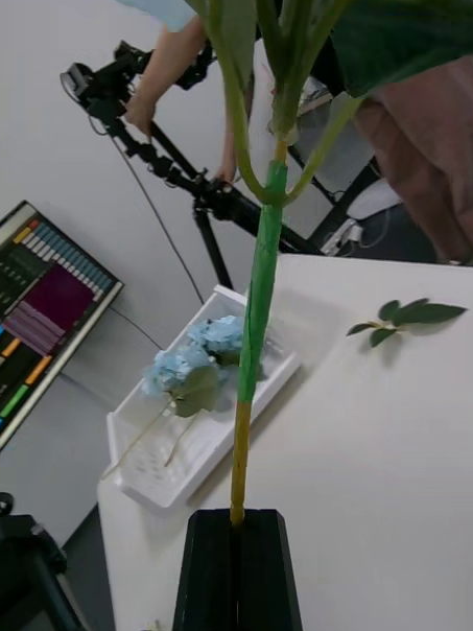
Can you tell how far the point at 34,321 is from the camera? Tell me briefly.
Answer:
About 1.87 m.
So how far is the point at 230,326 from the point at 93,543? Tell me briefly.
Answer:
Approximately 2.15 m.
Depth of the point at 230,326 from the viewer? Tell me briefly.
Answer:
About 0.76 m from the camera.
